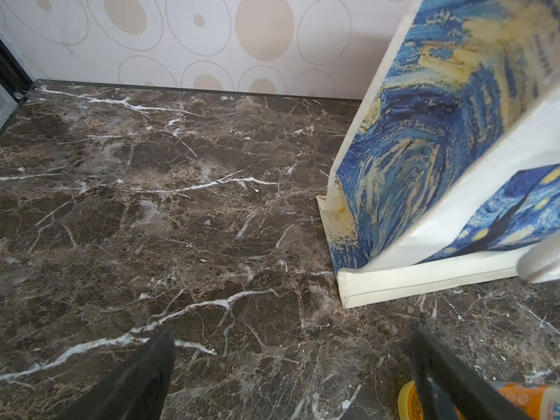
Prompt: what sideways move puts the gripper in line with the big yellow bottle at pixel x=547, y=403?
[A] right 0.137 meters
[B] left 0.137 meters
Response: [A] right 0.137 meters

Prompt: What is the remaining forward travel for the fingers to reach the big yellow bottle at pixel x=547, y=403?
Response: 0.006 meters

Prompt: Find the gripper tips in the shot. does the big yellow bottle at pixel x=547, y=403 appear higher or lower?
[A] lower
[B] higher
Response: [A] lower

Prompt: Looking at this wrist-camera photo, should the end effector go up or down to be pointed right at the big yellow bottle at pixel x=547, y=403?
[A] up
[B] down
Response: [B] down

